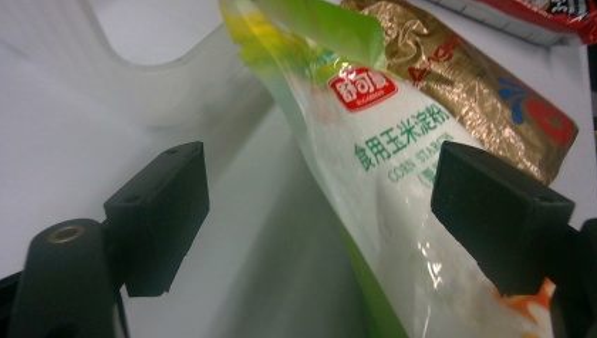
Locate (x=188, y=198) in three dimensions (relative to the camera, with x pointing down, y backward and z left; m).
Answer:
(0.008, -0.090, 0.032)

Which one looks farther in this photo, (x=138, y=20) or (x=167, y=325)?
(x=138, y=20)

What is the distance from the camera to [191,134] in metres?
0.167

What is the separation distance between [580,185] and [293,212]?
0.651ft

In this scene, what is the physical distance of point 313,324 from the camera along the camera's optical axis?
13.4 centimetres

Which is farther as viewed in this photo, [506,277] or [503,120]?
[503,120]

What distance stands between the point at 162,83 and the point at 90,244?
8.1cm

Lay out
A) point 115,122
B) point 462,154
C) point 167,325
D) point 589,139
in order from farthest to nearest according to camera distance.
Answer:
point 589,139 > point 115,122 > point 167,325 > point 462,154

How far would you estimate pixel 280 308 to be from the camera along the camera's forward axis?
0.134 metres

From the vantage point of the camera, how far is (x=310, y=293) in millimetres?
140

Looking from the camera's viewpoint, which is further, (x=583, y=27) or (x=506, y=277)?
(x=583, y=27)

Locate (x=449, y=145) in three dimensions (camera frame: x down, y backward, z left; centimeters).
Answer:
(-0.7, -9.7, -4.8)

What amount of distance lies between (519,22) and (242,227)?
0.284 metres

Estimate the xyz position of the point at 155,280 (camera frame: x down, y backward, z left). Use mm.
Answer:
(26, -72, 34)

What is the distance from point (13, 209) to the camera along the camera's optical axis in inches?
5.21

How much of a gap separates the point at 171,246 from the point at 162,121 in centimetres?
9.7

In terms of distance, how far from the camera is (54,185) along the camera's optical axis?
0.460 ft

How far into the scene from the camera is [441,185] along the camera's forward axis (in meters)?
0.096

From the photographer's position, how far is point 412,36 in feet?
0.658

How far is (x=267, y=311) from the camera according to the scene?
5.21 inches

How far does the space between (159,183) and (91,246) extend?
0.065 ft

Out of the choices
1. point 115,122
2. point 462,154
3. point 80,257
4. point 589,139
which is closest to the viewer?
point 80,257

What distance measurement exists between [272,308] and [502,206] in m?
0.099
